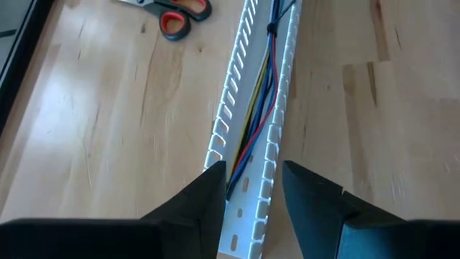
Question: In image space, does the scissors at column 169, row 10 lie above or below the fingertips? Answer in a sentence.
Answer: The scissors at column 169, row 10 appears above the fingertips in the image.

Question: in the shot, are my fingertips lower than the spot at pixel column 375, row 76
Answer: Yes.

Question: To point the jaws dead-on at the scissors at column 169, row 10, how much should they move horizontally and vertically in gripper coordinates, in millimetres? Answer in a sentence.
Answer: In gripper coordinates, pointing the fingers straight at the scissors at column 169, row 10 calls for a shift of 93 millimetres left and 102 millimetres up.

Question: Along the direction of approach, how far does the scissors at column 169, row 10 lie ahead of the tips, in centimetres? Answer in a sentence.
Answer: The remaining forward travel before the fingers are even with the scissors at column 169, row 10 is 24.7 centimetres.

